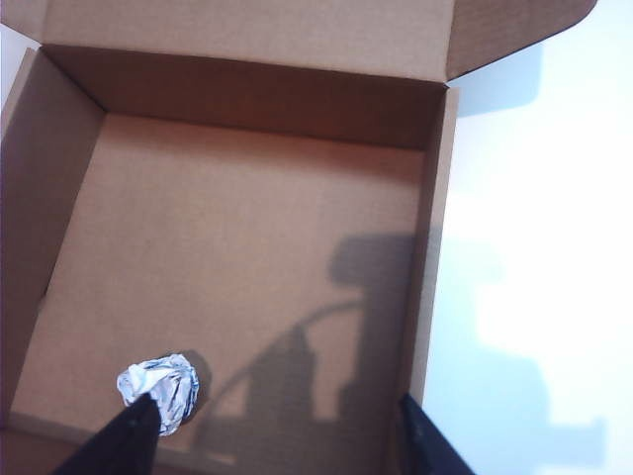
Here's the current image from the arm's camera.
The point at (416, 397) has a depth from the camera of 6in.
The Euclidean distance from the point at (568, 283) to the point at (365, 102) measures 5in.
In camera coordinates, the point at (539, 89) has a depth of 10in.
